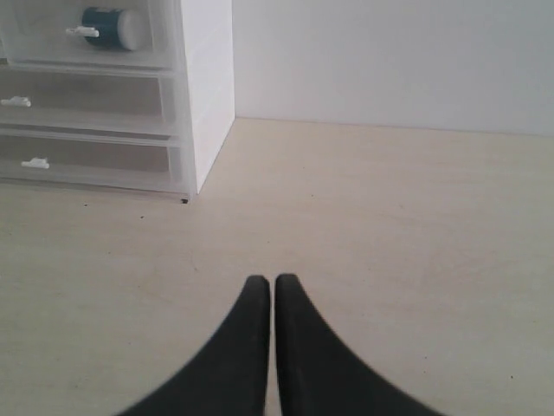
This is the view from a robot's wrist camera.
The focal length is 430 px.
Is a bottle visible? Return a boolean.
true
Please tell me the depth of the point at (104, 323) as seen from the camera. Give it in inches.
13.3 inches
